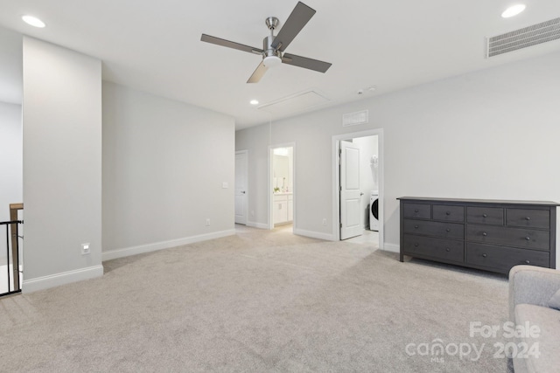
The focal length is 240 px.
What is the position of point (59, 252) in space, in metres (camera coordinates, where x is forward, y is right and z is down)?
(2.64, -2.41, 0.72)

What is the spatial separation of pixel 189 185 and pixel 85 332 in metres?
2.92

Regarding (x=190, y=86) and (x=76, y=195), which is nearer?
(x=76, y=195)

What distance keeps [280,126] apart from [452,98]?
323cm

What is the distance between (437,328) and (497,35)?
2.83 m

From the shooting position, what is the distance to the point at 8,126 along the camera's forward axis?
4281 mm

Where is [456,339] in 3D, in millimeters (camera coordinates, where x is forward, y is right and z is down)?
(1687, 1234, 1072)

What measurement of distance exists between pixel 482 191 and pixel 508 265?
38.1 inches

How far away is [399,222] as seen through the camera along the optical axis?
3752mm

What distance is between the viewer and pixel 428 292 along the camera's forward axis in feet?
7.93

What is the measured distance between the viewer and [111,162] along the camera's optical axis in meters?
3.54

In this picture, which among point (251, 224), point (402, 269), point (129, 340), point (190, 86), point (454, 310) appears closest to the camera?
point (129, 340)

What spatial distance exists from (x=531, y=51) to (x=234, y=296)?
4.21 metres

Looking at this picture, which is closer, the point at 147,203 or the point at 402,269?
the point at 402,269

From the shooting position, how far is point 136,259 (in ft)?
11.6

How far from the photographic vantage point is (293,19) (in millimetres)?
1716

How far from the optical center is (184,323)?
189cm

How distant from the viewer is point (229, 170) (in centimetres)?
516

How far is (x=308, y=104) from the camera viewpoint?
4.48 metres

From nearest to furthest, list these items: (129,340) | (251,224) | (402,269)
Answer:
(129,340), (402,269), (251,224)

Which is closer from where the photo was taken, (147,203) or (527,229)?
(527,229)

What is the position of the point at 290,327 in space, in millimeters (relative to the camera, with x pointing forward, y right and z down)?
(1833, 77, 1072)

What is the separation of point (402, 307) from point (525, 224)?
5.75 feet
